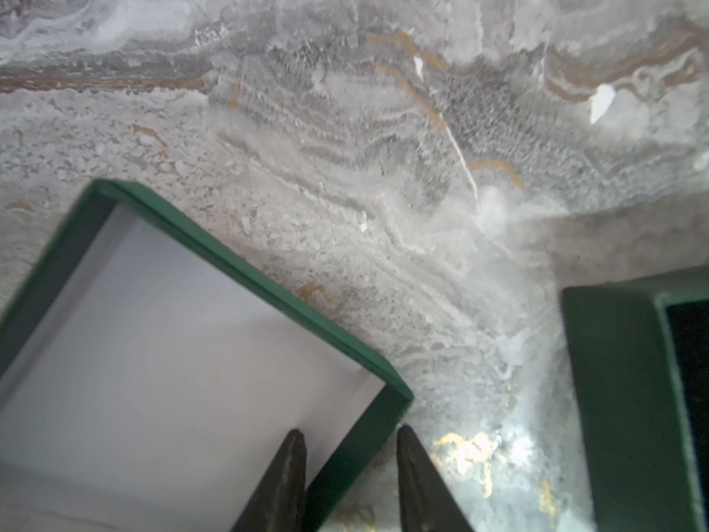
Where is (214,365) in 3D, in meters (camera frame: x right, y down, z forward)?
(-0.045, 0.030, 0.096)

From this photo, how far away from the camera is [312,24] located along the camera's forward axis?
102 millimetres

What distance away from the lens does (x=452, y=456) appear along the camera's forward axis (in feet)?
0.319

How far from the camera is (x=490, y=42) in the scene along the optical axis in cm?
10.1

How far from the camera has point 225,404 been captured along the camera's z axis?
3.78 inches

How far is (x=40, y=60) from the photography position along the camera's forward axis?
4.03 inches

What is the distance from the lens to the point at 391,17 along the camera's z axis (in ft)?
0.334

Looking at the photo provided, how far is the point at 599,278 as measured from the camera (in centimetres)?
9.9

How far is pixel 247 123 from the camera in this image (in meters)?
0.101

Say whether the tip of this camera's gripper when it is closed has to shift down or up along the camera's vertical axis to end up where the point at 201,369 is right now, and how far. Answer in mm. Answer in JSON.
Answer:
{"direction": "up", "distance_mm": 21}

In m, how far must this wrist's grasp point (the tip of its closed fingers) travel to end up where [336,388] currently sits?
0.016

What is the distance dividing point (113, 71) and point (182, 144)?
0.112ft

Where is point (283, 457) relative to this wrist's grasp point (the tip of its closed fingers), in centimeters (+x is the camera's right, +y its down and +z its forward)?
(-1.8, -0.4, -1.5)

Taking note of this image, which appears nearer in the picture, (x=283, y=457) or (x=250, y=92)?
(x=283, y=457)

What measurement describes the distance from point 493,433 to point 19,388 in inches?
6.02

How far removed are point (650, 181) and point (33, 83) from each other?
21.0cm

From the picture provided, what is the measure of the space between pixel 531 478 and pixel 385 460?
48 millimetres

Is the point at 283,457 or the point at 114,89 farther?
the point at 114,89

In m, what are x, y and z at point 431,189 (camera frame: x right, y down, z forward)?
(0.026, -0.024, 0.100)

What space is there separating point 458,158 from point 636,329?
0.211 feet

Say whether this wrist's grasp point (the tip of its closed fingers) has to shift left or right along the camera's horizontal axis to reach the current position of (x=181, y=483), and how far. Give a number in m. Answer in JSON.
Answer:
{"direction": "left", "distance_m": 0.055}

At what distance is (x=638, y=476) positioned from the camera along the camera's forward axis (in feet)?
0.245

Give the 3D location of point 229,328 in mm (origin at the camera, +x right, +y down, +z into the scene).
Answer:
(-40, 19, 96)

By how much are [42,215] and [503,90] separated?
161 millimetres
